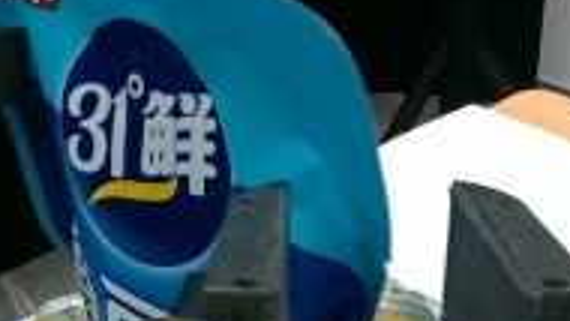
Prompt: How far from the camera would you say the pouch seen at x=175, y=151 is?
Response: Maybe 16.2cm.

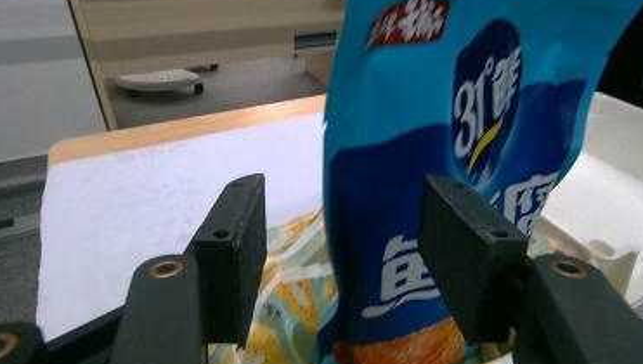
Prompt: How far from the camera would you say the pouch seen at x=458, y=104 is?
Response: Maybe 13.9cm.

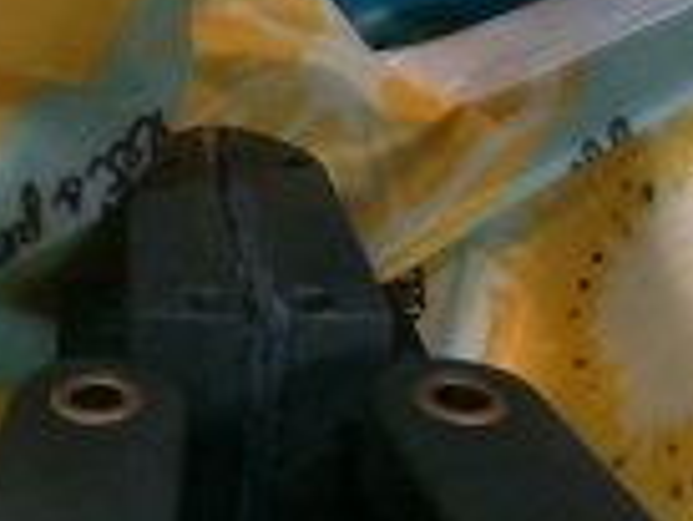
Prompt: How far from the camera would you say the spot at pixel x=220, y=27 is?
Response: Maybe 10.5cm.

